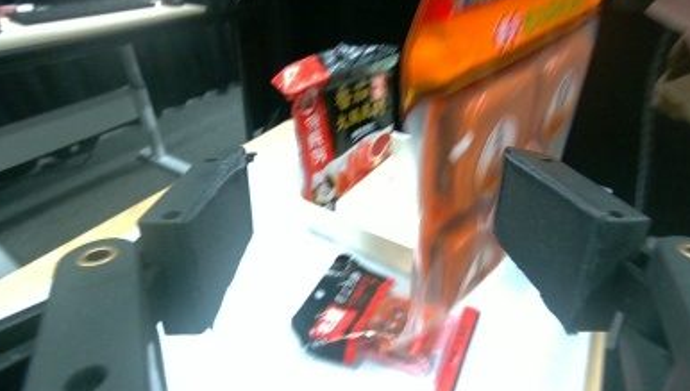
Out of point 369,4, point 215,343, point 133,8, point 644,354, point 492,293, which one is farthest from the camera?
point 133,8

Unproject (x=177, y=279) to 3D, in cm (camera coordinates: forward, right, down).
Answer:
(7.5, -3.2, 1.6)

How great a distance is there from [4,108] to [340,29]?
60.08 inches

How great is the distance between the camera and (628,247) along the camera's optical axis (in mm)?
72

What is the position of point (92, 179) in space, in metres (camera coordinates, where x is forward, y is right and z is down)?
(1.858, -1.207, -0.077)

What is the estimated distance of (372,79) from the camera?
1.471ft

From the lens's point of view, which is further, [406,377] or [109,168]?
[109,168]

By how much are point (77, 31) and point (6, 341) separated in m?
1.341

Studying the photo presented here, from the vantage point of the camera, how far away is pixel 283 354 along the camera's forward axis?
348 millimetres

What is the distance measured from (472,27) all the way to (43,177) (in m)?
2.294

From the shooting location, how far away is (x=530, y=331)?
0.363 meters

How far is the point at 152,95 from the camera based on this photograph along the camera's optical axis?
7.689 feet

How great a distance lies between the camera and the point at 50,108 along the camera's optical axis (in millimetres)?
1853

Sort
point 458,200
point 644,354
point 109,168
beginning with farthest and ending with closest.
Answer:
1. point 109,168
2. point 458,200
3. point 644,354

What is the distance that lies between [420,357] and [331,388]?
78 millimetres

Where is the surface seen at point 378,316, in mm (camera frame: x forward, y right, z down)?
(356, 30, 111)

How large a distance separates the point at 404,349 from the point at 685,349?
0.293 meters

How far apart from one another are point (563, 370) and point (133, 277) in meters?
0.374

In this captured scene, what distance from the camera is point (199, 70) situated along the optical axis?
8.330 ft

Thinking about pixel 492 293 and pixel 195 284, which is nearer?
pixel 195 284

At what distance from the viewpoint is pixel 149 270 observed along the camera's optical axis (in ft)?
0.240

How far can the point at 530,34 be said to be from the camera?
0.167m
